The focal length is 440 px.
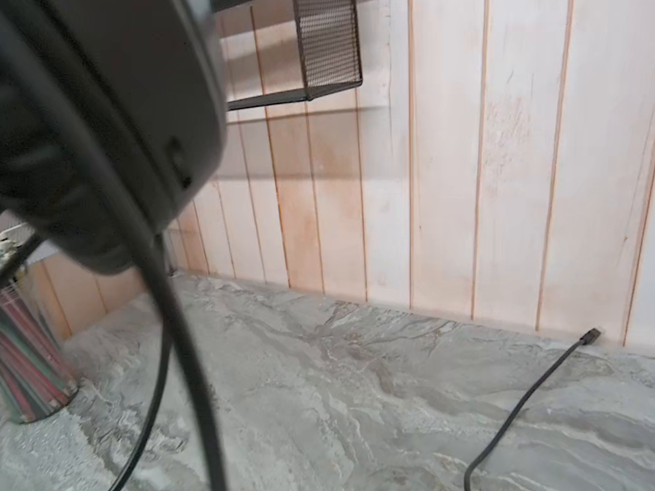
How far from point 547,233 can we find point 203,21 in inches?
19.16

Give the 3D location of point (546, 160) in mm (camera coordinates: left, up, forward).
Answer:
(-212, 76, 479)

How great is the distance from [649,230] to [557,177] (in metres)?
0.090

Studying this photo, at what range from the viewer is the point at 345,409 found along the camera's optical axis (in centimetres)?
41.3

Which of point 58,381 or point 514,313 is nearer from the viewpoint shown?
point 58,381

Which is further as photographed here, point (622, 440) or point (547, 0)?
point (547, 0)

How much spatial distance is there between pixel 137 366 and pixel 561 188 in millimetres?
510

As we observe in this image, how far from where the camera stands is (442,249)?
560 millimetres

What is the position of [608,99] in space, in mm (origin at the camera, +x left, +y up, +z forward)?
(-245, 118, 441)

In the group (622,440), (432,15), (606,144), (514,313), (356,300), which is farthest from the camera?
(356,300)

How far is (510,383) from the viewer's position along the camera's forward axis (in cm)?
42.5

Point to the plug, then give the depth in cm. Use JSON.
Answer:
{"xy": [589, 335], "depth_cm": 47.8}

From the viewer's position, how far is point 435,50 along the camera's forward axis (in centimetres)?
49.6

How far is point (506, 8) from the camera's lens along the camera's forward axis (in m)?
0.457

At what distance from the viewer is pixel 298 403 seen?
16.77 inches

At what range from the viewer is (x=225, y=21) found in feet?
1.994

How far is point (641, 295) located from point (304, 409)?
34.8 centimetres

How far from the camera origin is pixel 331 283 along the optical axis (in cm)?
66.0

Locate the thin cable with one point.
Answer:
(212, 439)
